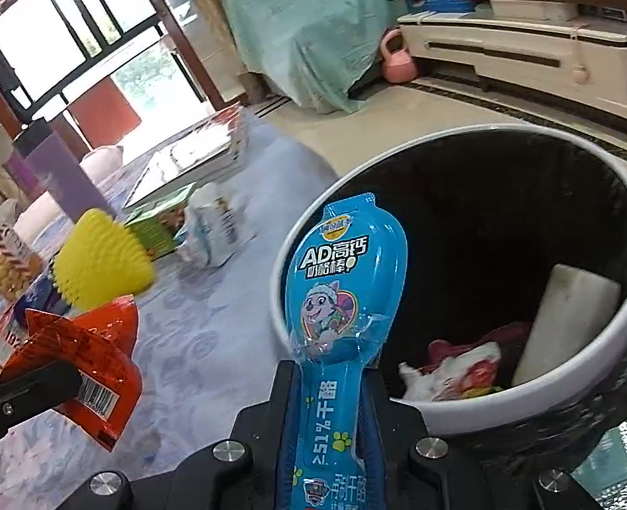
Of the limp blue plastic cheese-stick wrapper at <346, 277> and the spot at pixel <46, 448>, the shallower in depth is the limp blue plastic cheese-stick wrapper at <346, 277>.
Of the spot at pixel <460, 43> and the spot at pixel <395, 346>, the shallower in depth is the spot at pixel <395, 346>.
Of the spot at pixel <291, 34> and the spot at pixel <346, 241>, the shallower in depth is the spot at pixel <346, 241>.
